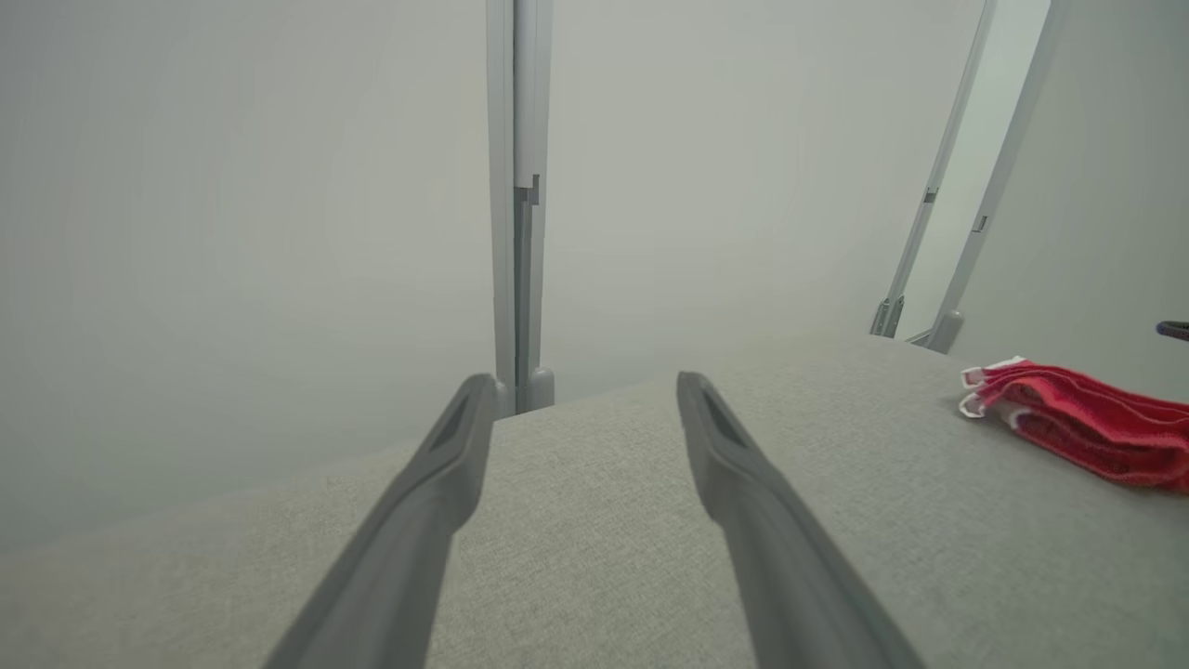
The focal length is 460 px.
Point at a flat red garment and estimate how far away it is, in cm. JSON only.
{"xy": [1086, 422], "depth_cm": 28.8}
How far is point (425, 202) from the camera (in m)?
0.477
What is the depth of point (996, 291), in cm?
93.0
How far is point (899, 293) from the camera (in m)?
1.115
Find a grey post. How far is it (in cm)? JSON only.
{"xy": [521, 204], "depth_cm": 55.0}
